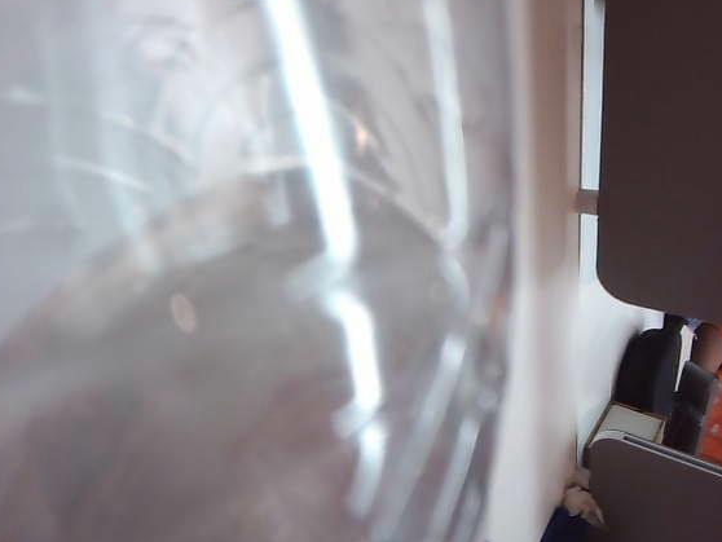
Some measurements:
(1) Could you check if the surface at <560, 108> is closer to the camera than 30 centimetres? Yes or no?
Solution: No.
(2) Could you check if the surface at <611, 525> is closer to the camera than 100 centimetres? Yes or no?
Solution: Yes.
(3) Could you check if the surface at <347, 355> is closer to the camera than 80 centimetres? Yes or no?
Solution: Yes.
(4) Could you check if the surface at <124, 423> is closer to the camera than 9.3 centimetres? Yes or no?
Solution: No.
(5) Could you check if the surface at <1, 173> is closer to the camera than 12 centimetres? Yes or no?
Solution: No.
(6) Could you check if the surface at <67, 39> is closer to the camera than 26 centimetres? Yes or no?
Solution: Yes.
